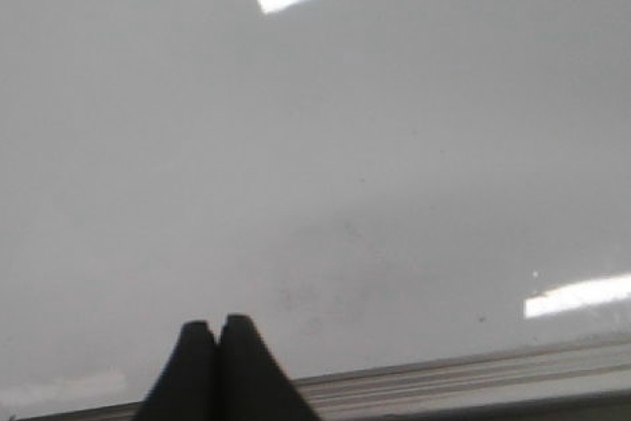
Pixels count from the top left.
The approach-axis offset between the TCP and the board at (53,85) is 22.0 cm.
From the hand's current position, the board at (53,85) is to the left.
